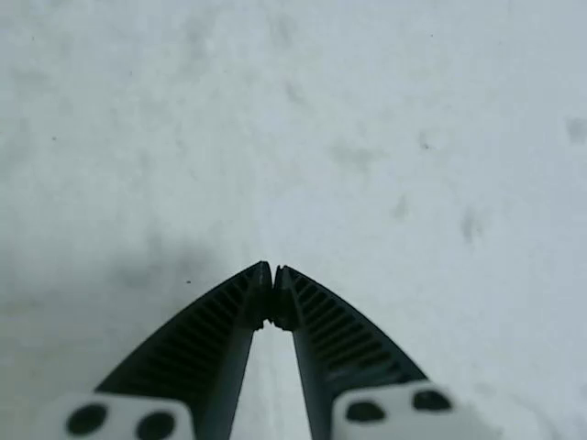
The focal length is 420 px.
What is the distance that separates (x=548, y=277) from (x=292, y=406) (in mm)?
117

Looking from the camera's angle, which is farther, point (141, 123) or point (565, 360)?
point (565, 360)

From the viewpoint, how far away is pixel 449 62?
171mm

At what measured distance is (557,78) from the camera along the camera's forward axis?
18.9 centimetres

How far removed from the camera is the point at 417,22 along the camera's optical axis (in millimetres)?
168

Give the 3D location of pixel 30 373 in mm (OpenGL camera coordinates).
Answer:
(-69, -43, -112)

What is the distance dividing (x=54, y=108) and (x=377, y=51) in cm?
11.4

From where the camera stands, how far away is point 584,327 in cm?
17.4

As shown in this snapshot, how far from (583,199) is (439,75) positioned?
0.282ft

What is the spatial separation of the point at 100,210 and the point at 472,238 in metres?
0.13

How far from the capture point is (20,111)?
120 millimetres

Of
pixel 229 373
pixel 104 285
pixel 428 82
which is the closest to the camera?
pixel 229 373

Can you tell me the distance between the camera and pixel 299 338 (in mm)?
98

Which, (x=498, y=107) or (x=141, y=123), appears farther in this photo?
(x=498, y=107)

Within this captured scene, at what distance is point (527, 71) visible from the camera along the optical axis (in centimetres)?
18.3

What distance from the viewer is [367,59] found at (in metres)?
0.16

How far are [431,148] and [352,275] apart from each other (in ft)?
0.20

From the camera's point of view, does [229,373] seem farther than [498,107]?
No

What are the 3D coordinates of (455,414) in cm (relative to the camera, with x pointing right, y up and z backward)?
(3.0, -3.6, -7.5)

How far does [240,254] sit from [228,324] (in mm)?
37

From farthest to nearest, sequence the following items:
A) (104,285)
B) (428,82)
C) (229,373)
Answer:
1. (428,82)
2. (104,285)
3. (229,373)

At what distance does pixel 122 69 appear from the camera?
13.0 centimetres

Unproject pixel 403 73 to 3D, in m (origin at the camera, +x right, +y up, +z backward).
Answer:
(0.045, 0.054, -0.163)
